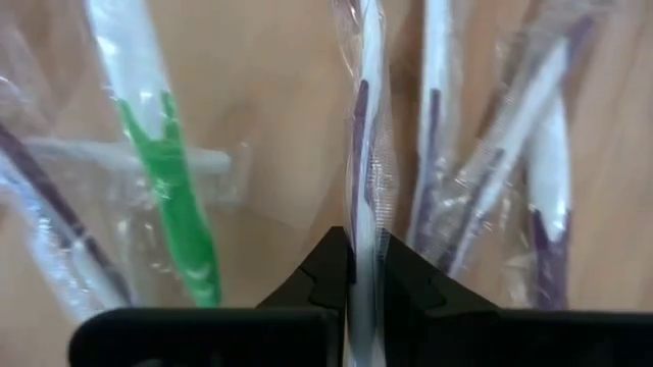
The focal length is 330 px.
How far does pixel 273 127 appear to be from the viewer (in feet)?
0.374

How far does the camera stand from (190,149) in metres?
0.109

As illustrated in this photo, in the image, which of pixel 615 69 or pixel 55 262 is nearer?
pixel 55 262

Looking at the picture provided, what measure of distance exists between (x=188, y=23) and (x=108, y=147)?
4.8 centimetres

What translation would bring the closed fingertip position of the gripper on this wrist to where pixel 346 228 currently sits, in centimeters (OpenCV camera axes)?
(-0.4, -0.5, -0.5)

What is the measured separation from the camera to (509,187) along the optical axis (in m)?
0.120

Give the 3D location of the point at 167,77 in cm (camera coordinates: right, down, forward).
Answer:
(-5.2, -3.5, 10.8)

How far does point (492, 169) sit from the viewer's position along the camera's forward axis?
118 mm

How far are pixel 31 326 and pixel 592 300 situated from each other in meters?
0.201

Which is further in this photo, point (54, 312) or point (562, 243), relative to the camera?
point (562, 243)

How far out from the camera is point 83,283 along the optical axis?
99 mm

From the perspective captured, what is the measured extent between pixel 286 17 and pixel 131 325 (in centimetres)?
10.9

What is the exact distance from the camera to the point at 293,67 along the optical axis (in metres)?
0.115

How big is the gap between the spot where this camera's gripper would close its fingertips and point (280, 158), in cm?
3.8

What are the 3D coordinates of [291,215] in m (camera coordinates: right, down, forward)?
(-0.012, 0.011, 0.114)

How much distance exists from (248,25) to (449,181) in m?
0.088

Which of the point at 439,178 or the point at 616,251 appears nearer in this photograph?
the point at 439,178

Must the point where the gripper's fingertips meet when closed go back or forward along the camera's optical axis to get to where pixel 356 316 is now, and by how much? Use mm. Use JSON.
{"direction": "back", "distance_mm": 24}

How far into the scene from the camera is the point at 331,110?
117 mm

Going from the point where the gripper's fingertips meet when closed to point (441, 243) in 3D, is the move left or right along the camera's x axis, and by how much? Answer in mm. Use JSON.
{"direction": "right", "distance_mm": 29}

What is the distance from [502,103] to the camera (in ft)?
0.400

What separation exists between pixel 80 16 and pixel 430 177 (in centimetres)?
12.2

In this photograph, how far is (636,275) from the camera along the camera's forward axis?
0.448 feet

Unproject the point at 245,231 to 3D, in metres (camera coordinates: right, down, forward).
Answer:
(-0.027, 0.016, 0.111)

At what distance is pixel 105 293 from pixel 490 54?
0.506 feet
